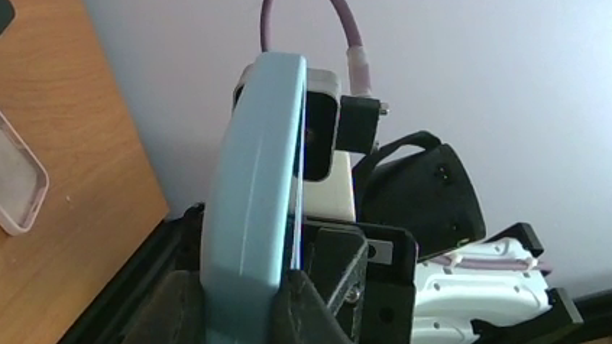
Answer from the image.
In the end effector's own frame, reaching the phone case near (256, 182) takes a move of 0.3cm right, 2.4cm up and 0.0cm forward.
